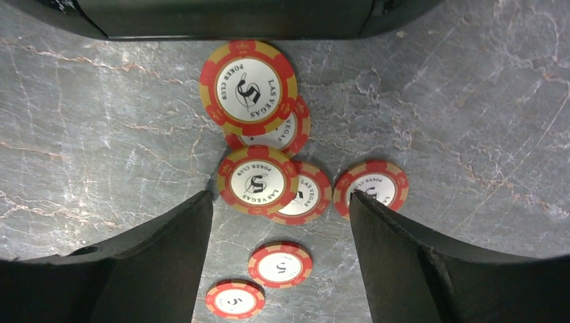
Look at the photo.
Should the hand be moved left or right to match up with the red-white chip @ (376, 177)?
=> right
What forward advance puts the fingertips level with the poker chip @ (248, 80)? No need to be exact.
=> 18 mm
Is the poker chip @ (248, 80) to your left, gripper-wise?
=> yes
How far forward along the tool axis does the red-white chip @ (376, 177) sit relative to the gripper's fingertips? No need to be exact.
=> 6 mm
